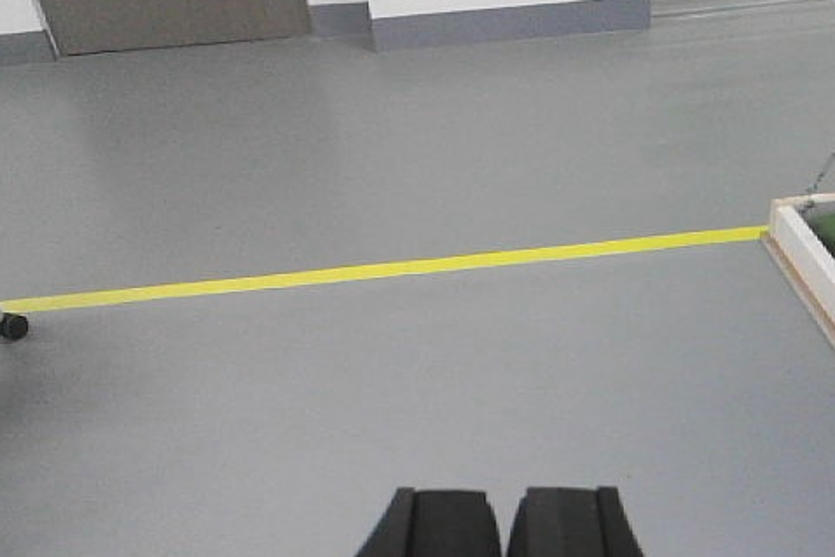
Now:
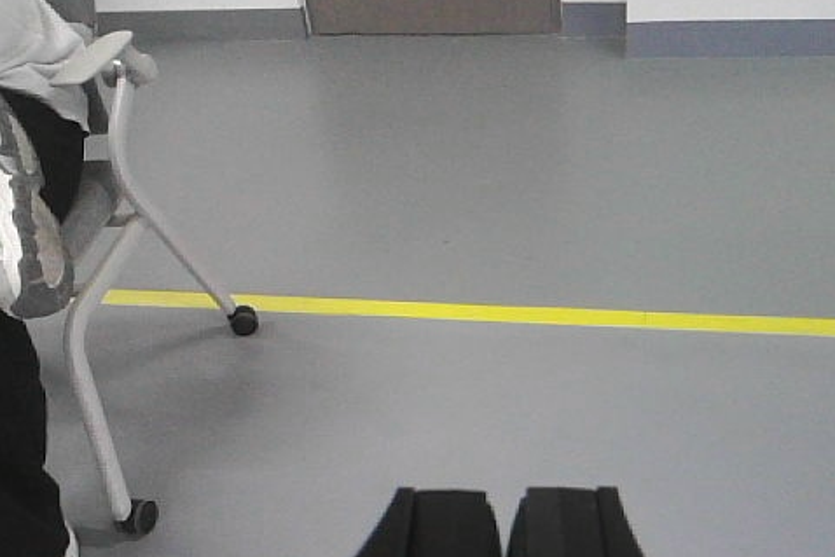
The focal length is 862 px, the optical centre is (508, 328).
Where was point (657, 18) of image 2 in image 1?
[398, 13]
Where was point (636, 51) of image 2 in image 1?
[384, 44]
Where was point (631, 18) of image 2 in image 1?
[375, 15]
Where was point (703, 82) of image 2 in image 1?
[445, 68]
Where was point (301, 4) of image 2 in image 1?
[44, 27]
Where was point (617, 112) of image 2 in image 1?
[369, 101]
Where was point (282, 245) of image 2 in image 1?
[47, 253]
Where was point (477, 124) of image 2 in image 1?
[237, 124]
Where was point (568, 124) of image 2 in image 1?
[324, 115]
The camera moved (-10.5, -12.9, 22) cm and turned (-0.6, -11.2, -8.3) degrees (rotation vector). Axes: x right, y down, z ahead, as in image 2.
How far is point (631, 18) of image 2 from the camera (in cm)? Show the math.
In image 1: (375, 15)
Lens distortion: small
Without the rotation = (375, 15) rotated by (0.6, 11.2, 8.3) degrees = (591, 3)
Shift in x = 591 - 631 = -40 px
Pixels from centre = 591 - 508 = 83 px
Depth = (focal length * move right - pixels from centre * move ahead) / shift = (862 * (-10.5) - 83 * 22) / (-40) = (-9051 - 1826) / (-40) = -10877 / (-40) = 271.9 cm
